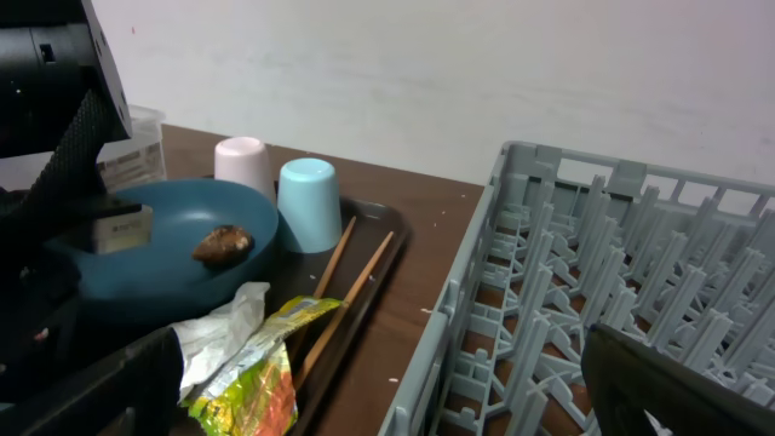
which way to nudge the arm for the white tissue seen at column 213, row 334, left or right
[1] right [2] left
2
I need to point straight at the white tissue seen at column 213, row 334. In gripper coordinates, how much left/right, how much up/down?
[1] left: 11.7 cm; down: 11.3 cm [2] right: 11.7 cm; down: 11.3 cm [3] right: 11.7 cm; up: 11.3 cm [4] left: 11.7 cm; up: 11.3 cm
1
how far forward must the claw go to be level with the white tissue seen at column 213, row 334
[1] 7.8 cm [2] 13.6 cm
2
